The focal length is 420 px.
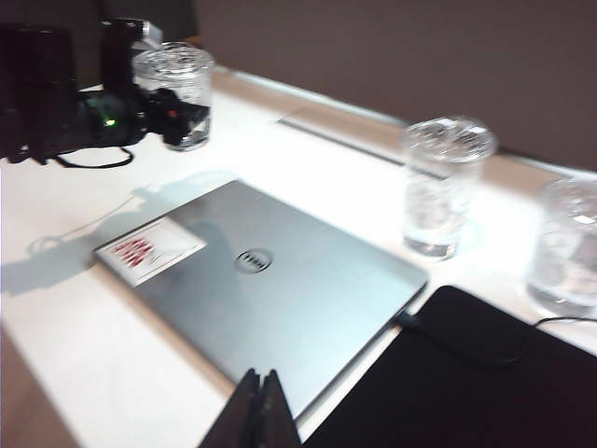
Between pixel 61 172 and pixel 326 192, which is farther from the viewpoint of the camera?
pixel 61 172

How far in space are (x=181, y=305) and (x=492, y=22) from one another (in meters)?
0.584

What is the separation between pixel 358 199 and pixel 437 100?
27.1cm

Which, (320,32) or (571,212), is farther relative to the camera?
(320,32)

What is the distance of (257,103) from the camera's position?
0.956m

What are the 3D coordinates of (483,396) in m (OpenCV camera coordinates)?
(0.150, 0.145, 0.357)

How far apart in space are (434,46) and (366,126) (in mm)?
191

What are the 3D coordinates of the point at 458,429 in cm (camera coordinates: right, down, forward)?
(12.1, 16.2, 33.3)

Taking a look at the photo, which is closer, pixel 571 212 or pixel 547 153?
pixel 571 212

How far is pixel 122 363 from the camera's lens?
39.5 centimetres

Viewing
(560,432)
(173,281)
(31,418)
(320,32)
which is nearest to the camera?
(560,432)

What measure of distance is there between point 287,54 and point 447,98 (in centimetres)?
38.4

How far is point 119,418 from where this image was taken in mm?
351

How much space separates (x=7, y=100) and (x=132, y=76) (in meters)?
0.126

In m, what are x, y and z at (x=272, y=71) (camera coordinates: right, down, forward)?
(-0.073, -0.357, 1.003)

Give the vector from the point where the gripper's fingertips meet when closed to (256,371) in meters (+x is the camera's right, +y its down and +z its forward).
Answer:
(-0.032, 0.092, 0.272)

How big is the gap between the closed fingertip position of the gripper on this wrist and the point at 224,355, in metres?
0.304

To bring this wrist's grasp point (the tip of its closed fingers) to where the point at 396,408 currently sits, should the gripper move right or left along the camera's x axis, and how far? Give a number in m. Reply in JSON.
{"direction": "right", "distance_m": 0.085}

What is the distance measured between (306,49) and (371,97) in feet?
0.597

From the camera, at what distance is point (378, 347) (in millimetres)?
404

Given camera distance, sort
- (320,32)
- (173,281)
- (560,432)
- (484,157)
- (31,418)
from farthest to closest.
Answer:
(320,32) → (173,281) → (484,157) → (31,418) → (560,432)

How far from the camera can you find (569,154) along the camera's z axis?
0.645 metres

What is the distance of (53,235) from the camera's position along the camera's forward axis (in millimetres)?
561

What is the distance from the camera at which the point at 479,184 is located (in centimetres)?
65.1

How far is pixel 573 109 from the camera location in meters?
0.609

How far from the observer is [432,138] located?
44.7cm

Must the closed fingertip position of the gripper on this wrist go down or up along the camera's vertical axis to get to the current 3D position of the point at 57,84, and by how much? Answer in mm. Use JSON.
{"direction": "up", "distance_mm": 159}
